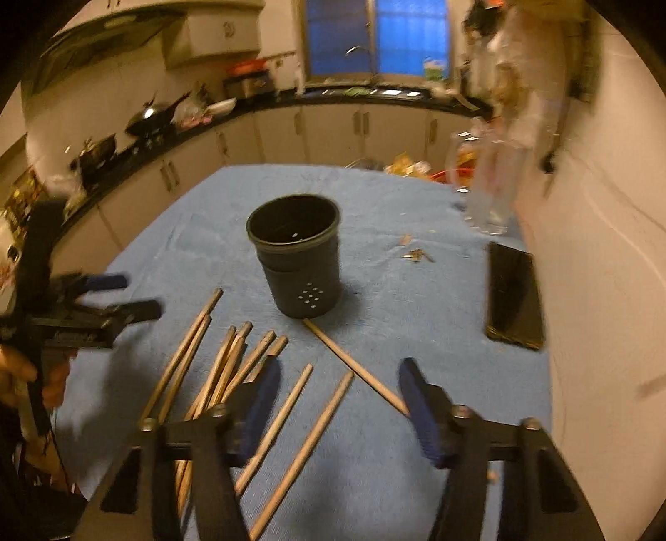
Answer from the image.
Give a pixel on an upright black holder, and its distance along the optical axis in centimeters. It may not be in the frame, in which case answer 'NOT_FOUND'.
x=298, y=258, 19.6 cm

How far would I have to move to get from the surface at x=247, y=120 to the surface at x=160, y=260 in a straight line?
about 140.9 cm

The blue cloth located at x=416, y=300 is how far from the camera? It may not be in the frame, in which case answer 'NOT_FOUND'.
about 26.4 cm

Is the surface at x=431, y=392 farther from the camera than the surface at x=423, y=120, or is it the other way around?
the surface at x=423, y=120

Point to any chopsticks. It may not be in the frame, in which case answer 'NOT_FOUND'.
x=233, y=366

